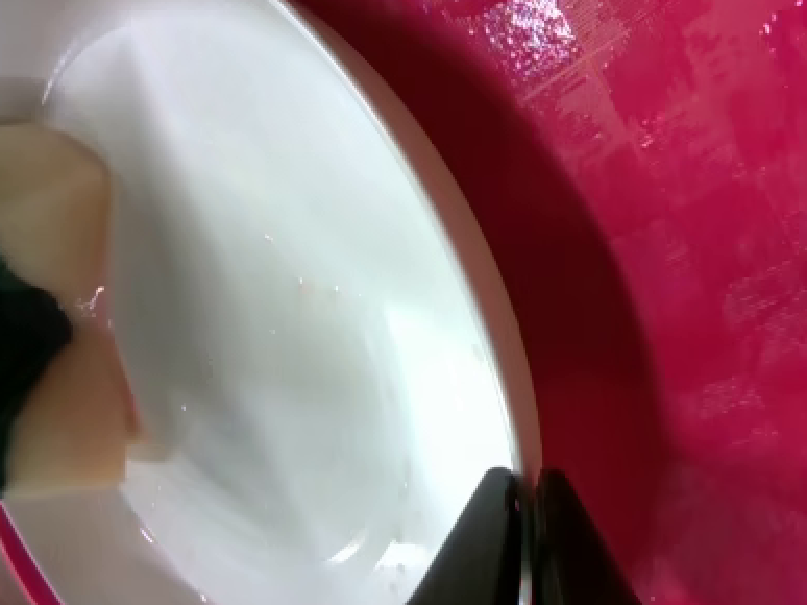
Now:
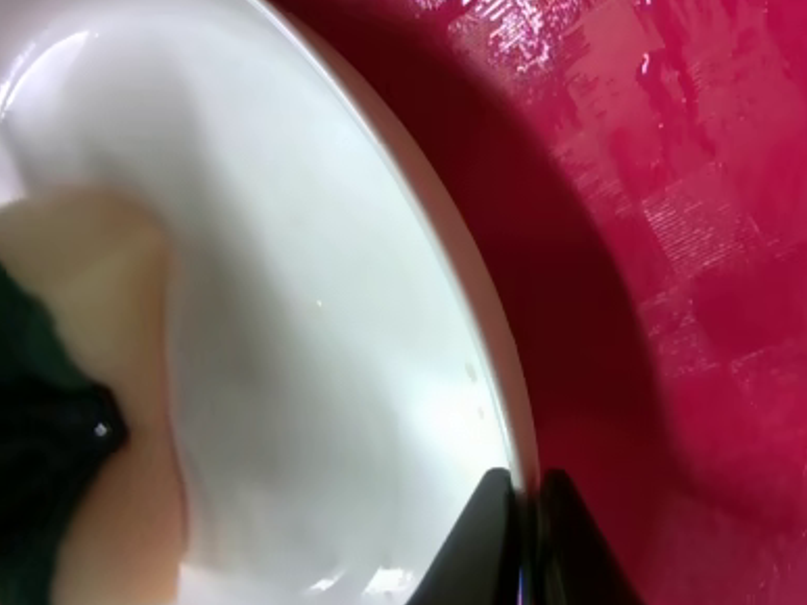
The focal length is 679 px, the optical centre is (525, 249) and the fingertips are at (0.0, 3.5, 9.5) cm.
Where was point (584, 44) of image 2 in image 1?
[706, 1]
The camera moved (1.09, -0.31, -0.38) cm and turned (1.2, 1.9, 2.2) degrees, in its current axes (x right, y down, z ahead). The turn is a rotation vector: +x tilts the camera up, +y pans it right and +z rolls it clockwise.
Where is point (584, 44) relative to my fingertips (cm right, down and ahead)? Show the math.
Same point in image 1: (706, 1)
Lens distortion: small
Without the rotation = (706, 1) rotated by (-1.2, -1.9, -2.2) degrees = (672, 13)
Parallax in x = 672 − 584 = 88 px
Pixels from centre = 672 − 525 = 147 px
Depth = (focal length × move right − pixels from centre × move ahead) ÷ parallax = (679 × 1.09 − 147 × (-0.38)) ÷ 88 = (740.11 − (-55.86)) ÷ 88 = 795.97 ÷ 88 = 9.0 cm
Right of the camera = (x − centre x) × depth ÷ focal length = (584 − 525) × 9.0 ÷ 679 = 0.8 cm
Down from the camera = (y − centre y) × depth ÷ focal length = (44 − 249) × 9.0 ÷ 679 = -2.7 cm
Offset = (right, down, depth) − fingertips = (0.8, -2.7, 9.0) − (0.0, 3.5, 9.5) = (0.8, -6.2, -0.5) cm
Is that point where the fingertips would close? no
